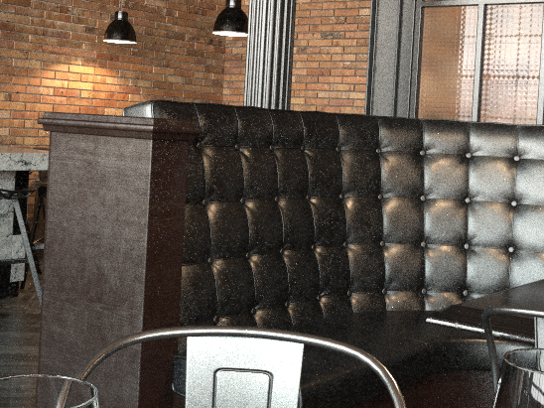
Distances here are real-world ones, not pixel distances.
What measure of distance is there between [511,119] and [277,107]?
3.52 ft

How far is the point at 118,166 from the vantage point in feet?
7.97

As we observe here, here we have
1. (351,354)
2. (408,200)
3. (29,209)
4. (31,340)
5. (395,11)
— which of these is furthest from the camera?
(29,209)

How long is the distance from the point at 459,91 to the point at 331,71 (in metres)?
4.51

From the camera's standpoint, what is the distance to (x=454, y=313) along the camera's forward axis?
2047mm

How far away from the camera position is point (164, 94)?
28.5 feet

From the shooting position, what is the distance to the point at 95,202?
2.49 m

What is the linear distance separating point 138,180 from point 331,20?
20.9ft

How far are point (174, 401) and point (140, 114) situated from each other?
82 cm

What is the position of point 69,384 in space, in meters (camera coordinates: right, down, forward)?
(-0.12, 0.11, 0.53)

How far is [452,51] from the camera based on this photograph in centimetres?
405

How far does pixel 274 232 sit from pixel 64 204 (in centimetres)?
69

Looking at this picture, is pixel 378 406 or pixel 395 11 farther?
pixel 395 11

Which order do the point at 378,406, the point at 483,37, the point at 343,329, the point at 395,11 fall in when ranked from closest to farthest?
the point at 378,406 < the point at 343,329 < the point at 483,37 < the point at 395,11

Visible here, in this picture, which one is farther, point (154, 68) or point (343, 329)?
point (154, 68)

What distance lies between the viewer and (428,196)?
3.33m

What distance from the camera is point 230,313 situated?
2.70m

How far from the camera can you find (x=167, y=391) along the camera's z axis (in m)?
2.49

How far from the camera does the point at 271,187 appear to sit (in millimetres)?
2913

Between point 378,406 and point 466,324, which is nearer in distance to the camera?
point 466,324

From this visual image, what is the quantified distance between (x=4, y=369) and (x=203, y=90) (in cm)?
548

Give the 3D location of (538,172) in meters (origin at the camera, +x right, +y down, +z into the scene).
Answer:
(1.00, -0.12, 3.28)

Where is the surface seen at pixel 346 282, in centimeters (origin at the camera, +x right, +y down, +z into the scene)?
(27, 28, 316)
